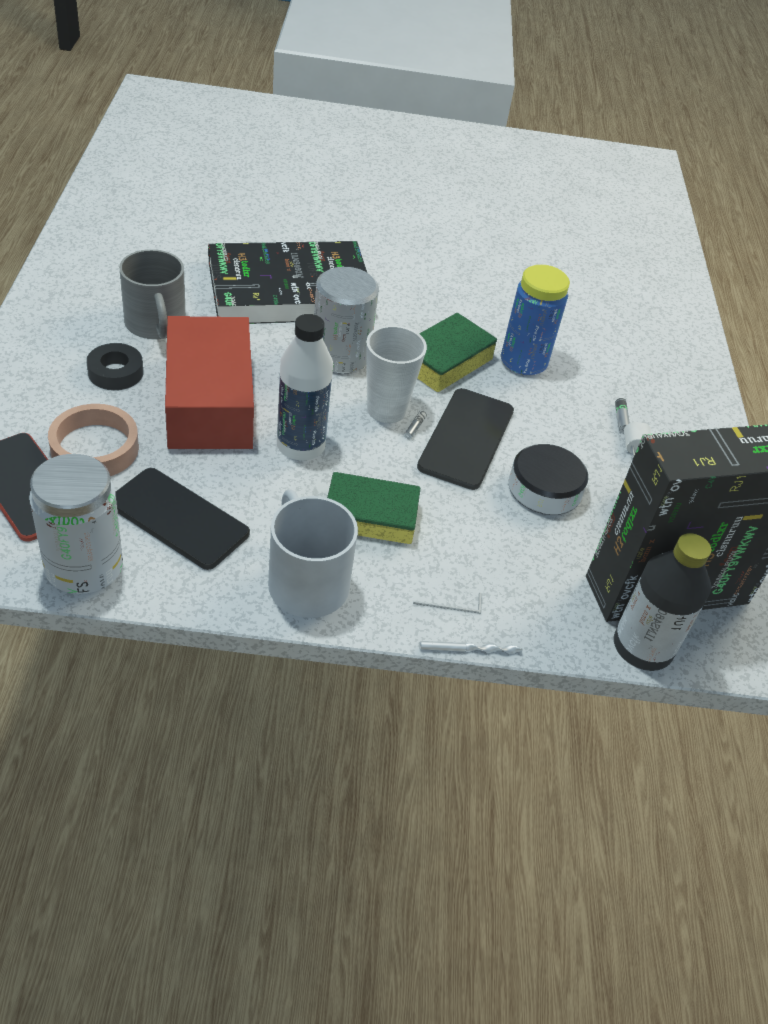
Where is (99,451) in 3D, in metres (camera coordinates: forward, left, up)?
(1.127, 0.312, 0.066)

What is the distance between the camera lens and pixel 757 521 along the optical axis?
3.183ft

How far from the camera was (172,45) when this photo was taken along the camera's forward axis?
3.577 m

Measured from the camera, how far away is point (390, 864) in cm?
166.3

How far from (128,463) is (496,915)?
974 millimetres

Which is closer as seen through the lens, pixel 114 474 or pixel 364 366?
pixel 114 474

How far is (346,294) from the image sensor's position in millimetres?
1188

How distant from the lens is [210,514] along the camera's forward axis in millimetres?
1072

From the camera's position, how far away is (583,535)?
1.123 meters

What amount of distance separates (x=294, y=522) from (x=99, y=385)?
1.118ft

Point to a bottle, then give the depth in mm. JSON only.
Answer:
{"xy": [664, 605], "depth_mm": 939}

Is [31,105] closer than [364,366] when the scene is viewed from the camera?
No

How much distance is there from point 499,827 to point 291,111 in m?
1.246

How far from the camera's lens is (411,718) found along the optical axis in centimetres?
185.2

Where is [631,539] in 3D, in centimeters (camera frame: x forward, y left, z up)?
(97.3, -23.5, -2.6)

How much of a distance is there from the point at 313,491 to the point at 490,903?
86.4 centimetres

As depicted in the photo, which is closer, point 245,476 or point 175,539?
point 175,539

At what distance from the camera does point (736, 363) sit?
2690mm
